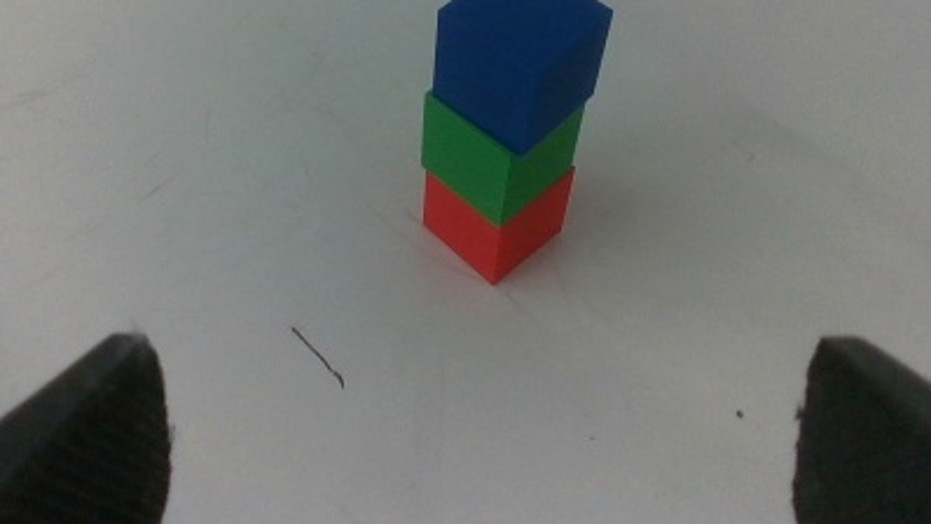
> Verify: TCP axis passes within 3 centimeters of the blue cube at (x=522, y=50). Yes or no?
no
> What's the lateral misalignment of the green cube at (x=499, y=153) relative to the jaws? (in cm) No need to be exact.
2 centimeters to the right
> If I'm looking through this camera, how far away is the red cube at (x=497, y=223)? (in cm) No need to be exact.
~47 centimeters
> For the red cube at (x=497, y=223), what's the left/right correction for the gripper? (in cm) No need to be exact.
2 centimeters to the right
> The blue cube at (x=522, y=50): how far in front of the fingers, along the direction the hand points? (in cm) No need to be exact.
~28 centimeters
